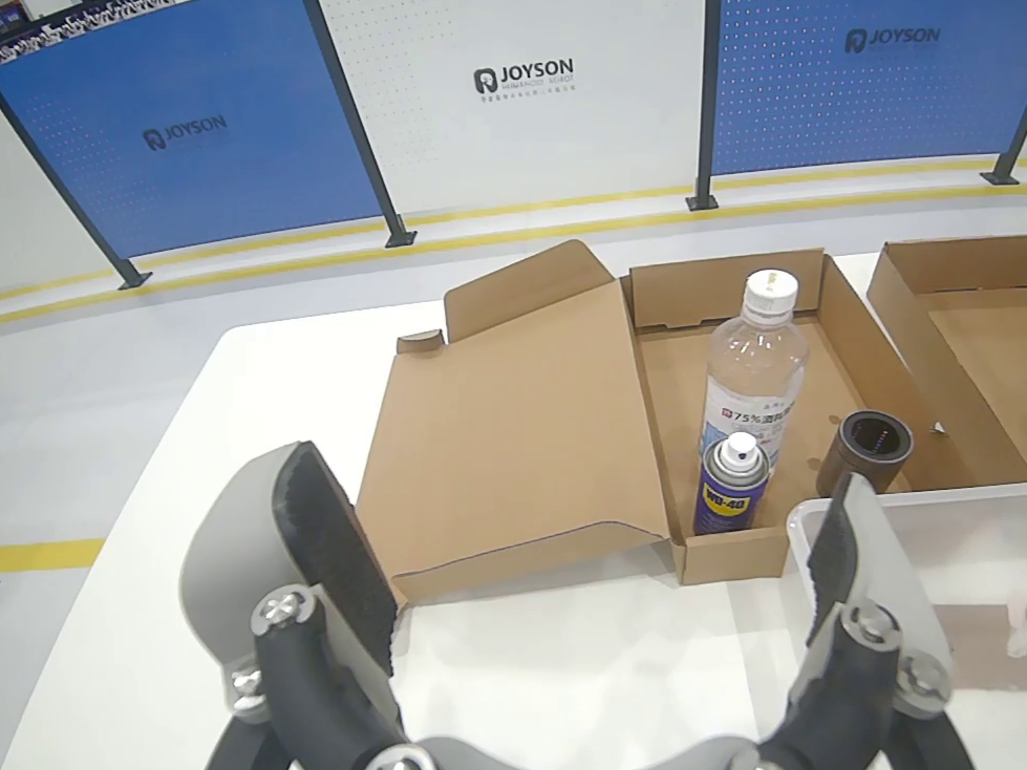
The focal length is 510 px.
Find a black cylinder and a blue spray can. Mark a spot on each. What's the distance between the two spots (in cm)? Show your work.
Black cylinder: pixel (867, 451), depth ≈ 35.2 cm
Blue spray can: pixel (728, 485), depth ≈ 32.1 cm
Offset in the image plane ≈ 11.0 cm
Depth offset = 35.2 − 32.1 = 3.1 cm
Total distance = √(offset in the image plane² + depth offset²) = √(11.0² + 3.1²) = 11.4 cm
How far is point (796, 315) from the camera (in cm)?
54.9
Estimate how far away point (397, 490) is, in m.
0.446
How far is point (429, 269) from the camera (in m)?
2.224
